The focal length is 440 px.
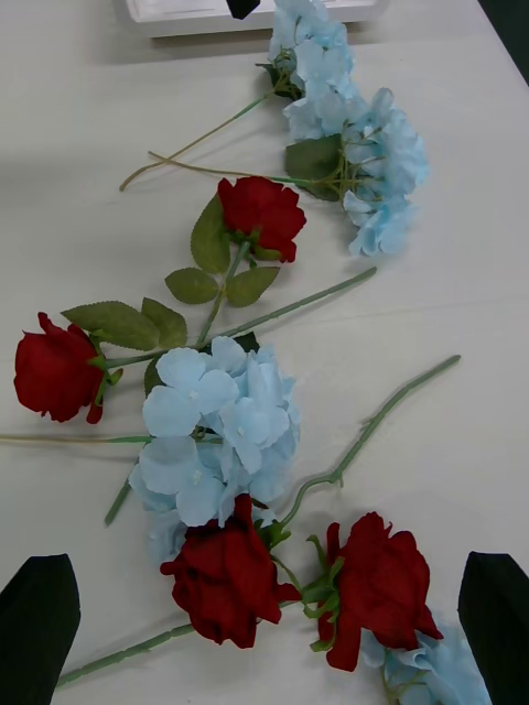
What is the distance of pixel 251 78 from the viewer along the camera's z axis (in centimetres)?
56.2

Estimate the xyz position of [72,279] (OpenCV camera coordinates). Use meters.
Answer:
(-0.188, -0.075, 0.434)

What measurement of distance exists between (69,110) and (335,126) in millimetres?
332

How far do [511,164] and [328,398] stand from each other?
1.214 ft

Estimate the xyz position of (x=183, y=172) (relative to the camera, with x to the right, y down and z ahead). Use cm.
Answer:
(-8.6, -20.8, 49.3)

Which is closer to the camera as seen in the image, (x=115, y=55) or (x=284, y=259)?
(x=284, y=259)

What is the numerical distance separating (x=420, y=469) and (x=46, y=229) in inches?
17.30

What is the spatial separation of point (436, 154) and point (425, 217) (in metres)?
0.100

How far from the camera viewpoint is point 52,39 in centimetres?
59.6

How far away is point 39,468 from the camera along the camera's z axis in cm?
35.8

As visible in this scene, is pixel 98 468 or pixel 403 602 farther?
pixel 98 468

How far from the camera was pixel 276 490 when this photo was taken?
1.064 feet

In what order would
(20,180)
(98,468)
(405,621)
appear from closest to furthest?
1. (405,621)
2. (98,468)
3. (20,180)

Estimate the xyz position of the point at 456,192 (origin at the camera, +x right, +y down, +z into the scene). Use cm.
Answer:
(22.3, -18.2, 48.4)

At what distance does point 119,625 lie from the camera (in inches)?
12.31

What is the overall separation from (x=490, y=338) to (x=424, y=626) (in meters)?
0.259

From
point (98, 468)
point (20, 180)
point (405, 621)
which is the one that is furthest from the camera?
point (20, 180)

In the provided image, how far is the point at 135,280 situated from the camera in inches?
17.06

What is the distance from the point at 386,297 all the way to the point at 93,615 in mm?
367

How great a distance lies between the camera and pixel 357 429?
1.224ft

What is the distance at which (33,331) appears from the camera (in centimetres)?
41.0

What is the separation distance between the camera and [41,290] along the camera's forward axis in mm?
429

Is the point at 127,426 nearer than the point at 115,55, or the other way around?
the point at 127,426
